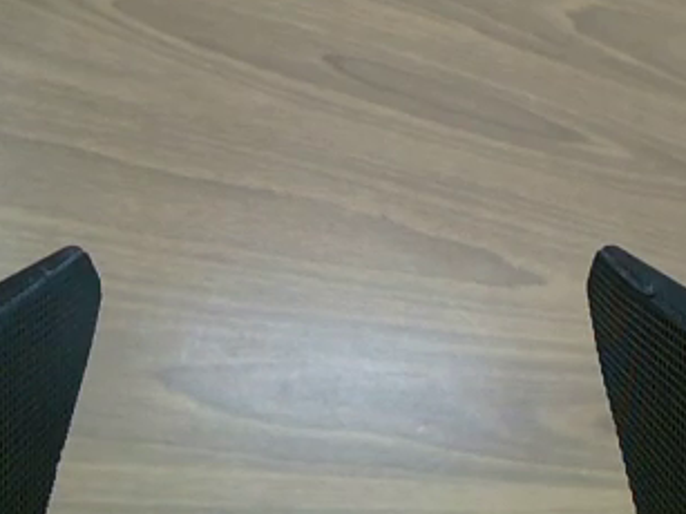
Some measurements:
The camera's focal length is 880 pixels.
the depth at the point at [68, 240] (mm)? No need to be exact. Write numbers in words.

Three hundred thirty millimetres.

If I drew a straight line from the point at [579, 63] to the point at [653, 94], how long would it be (mm)? No need to be exact. Write numbers in words.

Fifty-four millimetres.

closest to cam between the point at [65, 309] and the point at [653, 94]?

The point at [65, 309].

Using depth, how far is the point at [135, 72] from the point at [65, 309] (mm)? No need to be exact. Write numbers in words.

Two hundred thirty-one millimetres.

Work out how far the point at [92, 425] is from the camera's viewpoint. Use mm. No need to be exact. Write numbers in words.

Three hundred twenty-four millimetres.

